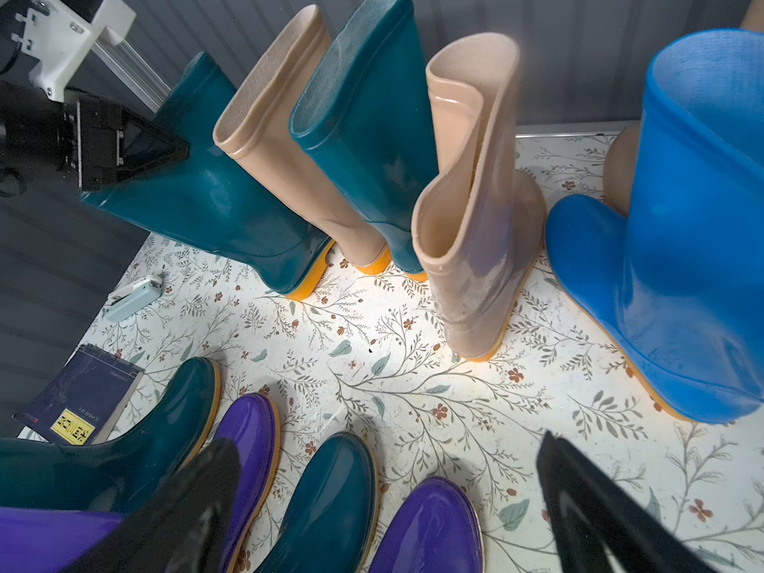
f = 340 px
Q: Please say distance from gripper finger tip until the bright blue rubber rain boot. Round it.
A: around 17 cm
